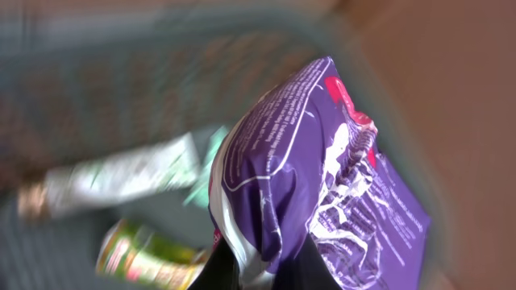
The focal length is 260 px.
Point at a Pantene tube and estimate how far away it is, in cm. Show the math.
Pixel: (102, 182)
Endpoints: (101, 159), (113, 204)
Size in pixels = √((113 - 101)² + (204 - 159)²) = 47 px
Actual size ≈ 6.4 cm
Depth = focal length · actual size / size in pixels = 260 · 6.4 / 47 = 35.4 cm
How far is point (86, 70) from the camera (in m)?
0.394
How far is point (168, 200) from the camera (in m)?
0.387
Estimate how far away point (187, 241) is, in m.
0.379
